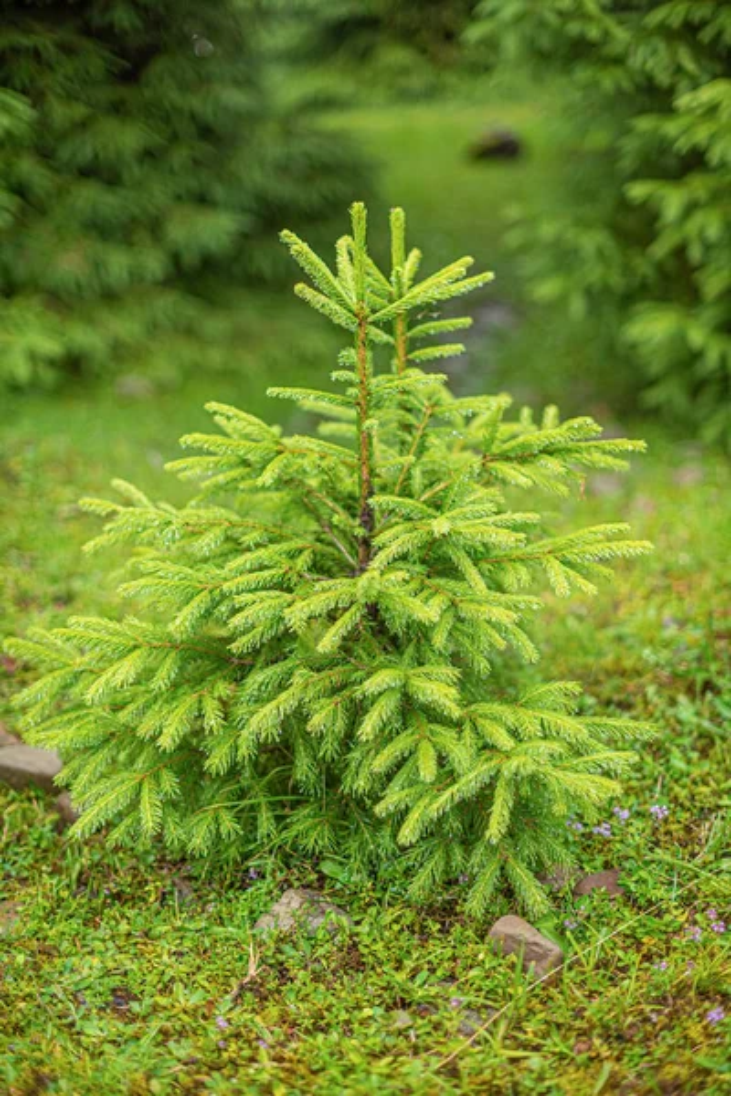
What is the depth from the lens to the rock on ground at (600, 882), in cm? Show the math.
Opposite edges: (573, 888), (622, 888)
Physical size across the view ≈ 17.2 cm
Apparent size = 622 − 573 = 49 px
Focal length ≈ 840 px
Distance from the camera = focal length × physical size / apparent size = 840 × 17.2 / 49 = 294.9 cm
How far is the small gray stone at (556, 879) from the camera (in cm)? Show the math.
Opposite edges: (539, 879), (575, 879)
Physical size across the view ≈ 12.6 cm
Apparent size = 575 − 539 = 36 px
Distance from the camera = focal length × physical size / apparent size = 840 × 12.6 / 36 = 294.0 cm
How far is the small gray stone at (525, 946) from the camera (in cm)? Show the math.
Opposite edges: (492, 924), (559, 968)
Physical size across the view ≈ 24.6 cm
Apparent size = √((559 − 492)² + (968 − 924)²) = 80 px
Distance from the camera = focal length × physical size / apparent size = 840 × 24.6 / 80 = 258.3 cm
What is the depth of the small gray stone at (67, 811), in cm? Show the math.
Opposite edges: (59, 793), (70, 827)
Physical size across the view ≈ 14.4 cm
Apparent size = √((70 − 59)² + (827 − 793)²) = 36 px
Distance from the camera = focal length × physical size / apparent size = 840 × 14.4 / 36 = 336.0 cm
